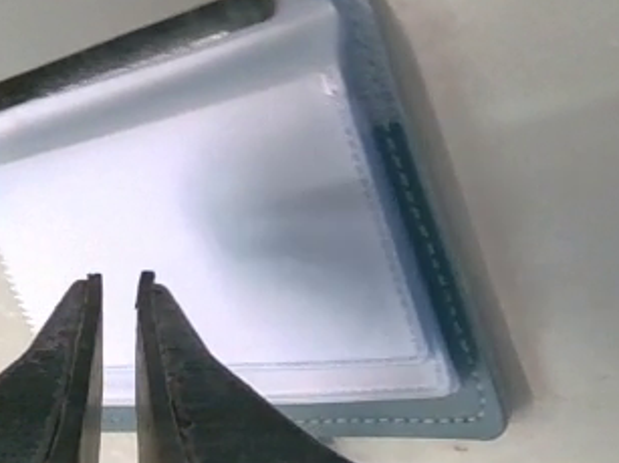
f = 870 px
The spot at 321,389 and the spot at 494,194: which of them is farther from the lens? Use a full sentence.
=> Out of the spot at 321,389 and the spot at 494,194, the one further from the camera is the spot at 321,389.
Estimate depth: the spot at 380,274. Use a full sentence.
=> The distance between the lens and the spot at 380,274 is 15.8 cm.
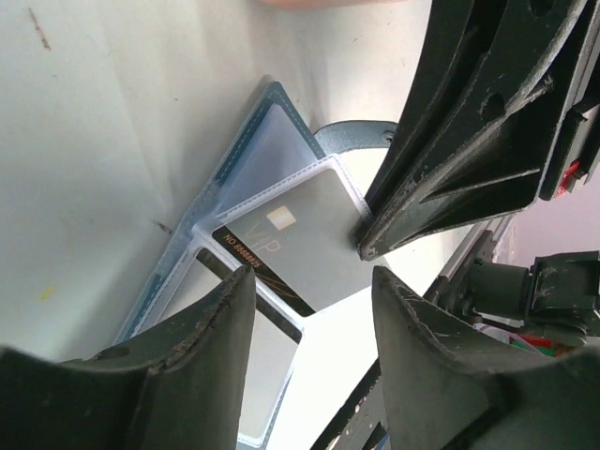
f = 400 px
The spot at 227,168 and the spot at 145,166: which of them is farther from the lens? Use a full sentence.
=> Out of the spot at 227,168 and the spot at 145,166, the one further from the camera is the spot at 227,168.
Estimate depth: the spot at 20,133. Use a full sentence.
=> The distance between the lens and the spot at 20,133 is 11.3 cm.
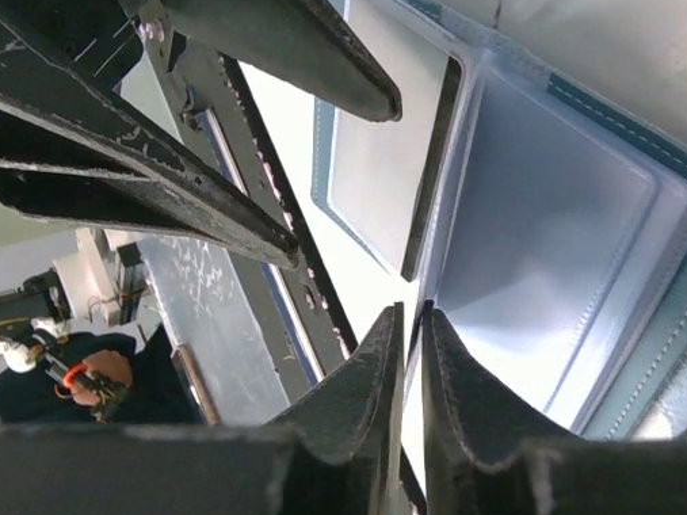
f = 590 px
The spot at 348,414 and the spot at 661,397: which of them is farther from the lens? Use a full sentence.
=> Out of the spot at 348,414 and the spot at 661,397, the one further from the camera is the spot at 661,397.
Estimate depth: the spot at 668,289. Use a full sentence.
=> The distance between the lens and the spot at 668,289 is 12.5 cm.
